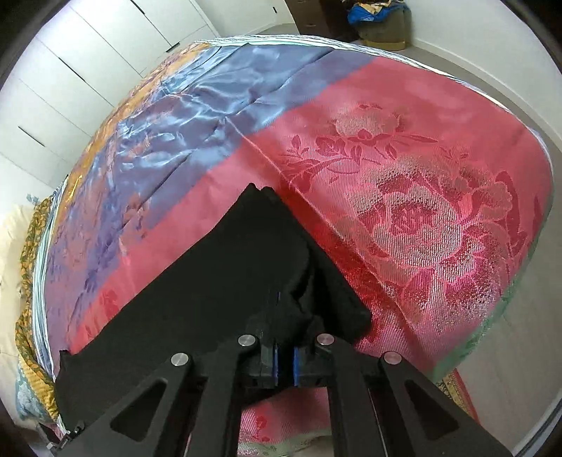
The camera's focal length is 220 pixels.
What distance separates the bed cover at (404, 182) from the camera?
13.6 centimetres
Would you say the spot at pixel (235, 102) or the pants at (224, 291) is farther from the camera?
the spot at pixel (235, 102)
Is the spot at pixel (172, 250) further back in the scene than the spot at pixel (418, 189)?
yes
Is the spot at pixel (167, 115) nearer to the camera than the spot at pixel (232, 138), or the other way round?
the spot at pixel (232, 138)
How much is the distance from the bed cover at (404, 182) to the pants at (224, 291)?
15.2 centimetres
